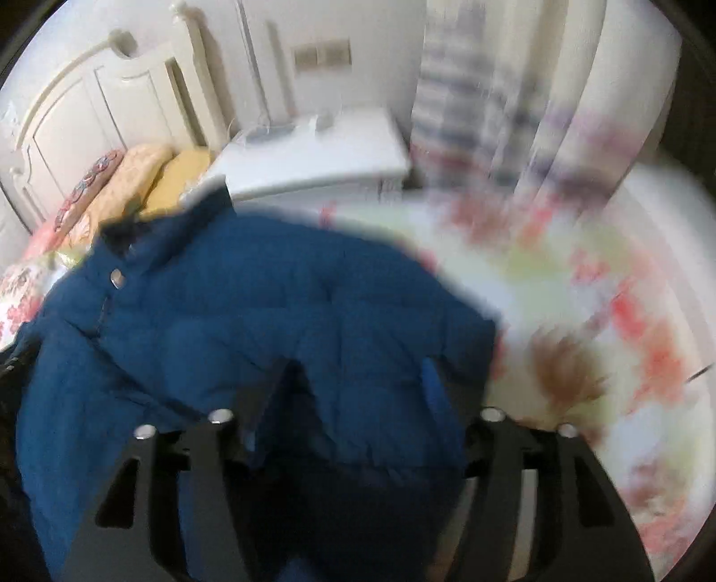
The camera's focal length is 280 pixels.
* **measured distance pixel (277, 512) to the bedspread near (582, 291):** 23.3 cm.
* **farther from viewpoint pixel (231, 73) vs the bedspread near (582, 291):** Pixel (231, 73).
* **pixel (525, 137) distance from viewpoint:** 33.4 cm.
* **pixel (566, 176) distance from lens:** 19.5 cm.
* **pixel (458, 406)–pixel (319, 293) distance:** 8.7 cm.
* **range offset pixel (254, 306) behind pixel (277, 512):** 6.3 cm.
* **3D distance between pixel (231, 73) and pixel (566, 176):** 92.7 cm.
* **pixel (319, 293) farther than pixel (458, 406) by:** 5.9 cm.
